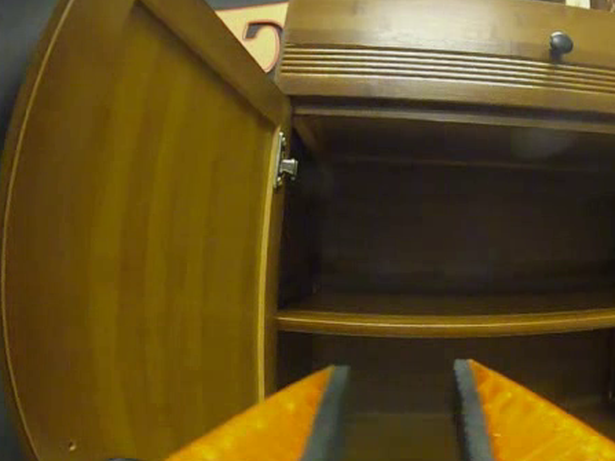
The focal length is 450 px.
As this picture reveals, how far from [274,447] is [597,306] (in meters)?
0.47

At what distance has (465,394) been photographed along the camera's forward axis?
0.378 ft

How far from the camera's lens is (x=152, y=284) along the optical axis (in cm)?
22.6

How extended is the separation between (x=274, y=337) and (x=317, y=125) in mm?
247

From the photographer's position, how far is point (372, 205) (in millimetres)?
715

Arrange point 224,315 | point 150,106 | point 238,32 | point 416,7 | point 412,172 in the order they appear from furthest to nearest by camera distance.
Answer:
point 238,32, point 412,172, point 416,7, point 224,315, point 150,106

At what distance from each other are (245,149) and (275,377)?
0.24 m

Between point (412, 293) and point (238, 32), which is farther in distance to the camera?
point (238, 32)

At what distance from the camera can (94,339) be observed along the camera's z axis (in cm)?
17.8

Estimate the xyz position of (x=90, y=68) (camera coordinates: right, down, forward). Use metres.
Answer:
(-0.093, -0.070, 0.155)

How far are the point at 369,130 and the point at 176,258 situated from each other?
0.945 feet

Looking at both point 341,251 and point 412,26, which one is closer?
point 412,26

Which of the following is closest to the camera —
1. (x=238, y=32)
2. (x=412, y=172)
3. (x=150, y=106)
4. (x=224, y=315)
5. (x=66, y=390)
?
(x=66, y=390)

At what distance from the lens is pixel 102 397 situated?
0.18 m

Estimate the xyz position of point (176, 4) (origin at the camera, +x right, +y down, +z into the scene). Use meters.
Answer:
(-0.076, -0.131, 0.200)

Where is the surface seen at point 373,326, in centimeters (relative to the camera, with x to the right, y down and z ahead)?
(5.6, 9.9, 38.5)

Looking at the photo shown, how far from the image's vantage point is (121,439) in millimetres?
187

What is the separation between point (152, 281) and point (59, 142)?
0.10 meters

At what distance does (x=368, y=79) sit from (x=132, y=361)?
0.33m

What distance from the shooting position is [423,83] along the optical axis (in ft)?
1.22

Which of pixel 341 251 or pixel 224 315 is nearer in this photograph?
pixel 224 315

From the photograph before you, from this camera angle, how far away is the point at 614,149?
1.393ft

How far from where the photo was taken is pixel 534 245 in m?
0.68
